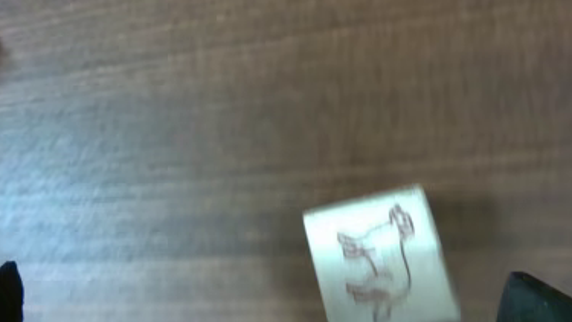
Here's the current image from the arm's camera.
From where this photo was taken, how far away is the spot at pixel column 186, row 270, in centimetres? Number only.
Answer:
15.7
Checking: how far is the spot at pixel column 247, row 179 from my camera right now, in centimetres? Number only.
Answer:
15.7
Give an estimate of the distance between the spot at pixel column 139, row 173 and the spot at pixel column 316, row 37. Use centimetres. Number only.
Answer:
7.4
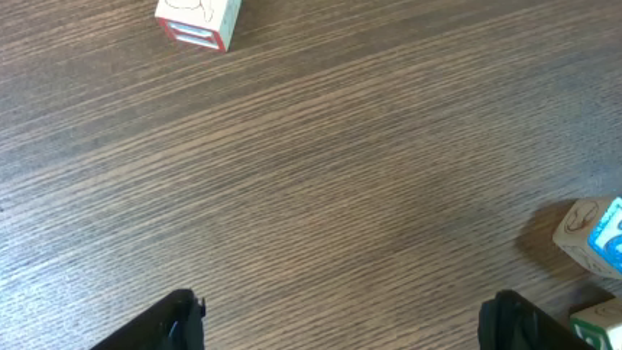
From where this photo was taken, how far away is the spot at pixel column 491, row 133, in centimetres? Number only.
Answer:
24.2
Checking: how far is the spot at pixel column 252, row 18 from my camera right now, in centimetres? Number only.
Answer:
24.4
Give an estimate of the distance between the spot at pixel column 252, row 18 and the spot at pixel column 580, row 113. Use centimetres. Number only.
Answer:
18.5
